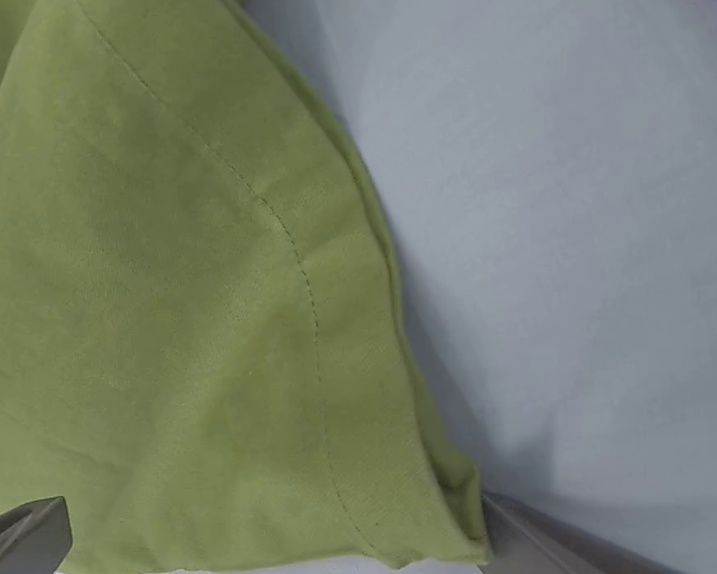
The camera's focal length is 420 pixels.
Q: what depth is pixel (x=605, y=91) at
Answer in a sentence.
A: Seen from the camera, pixel (x=605, y=91) lies at a depth of 6.4 centimetres.
Q: Looking at this photo, what's the depth of pixel (x=546, y=271)? Answer in a sentence.
A: From where the picture was taken, pixel (x=546, y=271) is about 7.4 centimetres away.
Q: how much behind pixel (x=483, y=14) is pixel (x=305, y=133)
Answer in a sentence.
A: The extra depth of pixel (x=305, y=133) over pixel (x=483, y=14) is 2.2 centimetres.
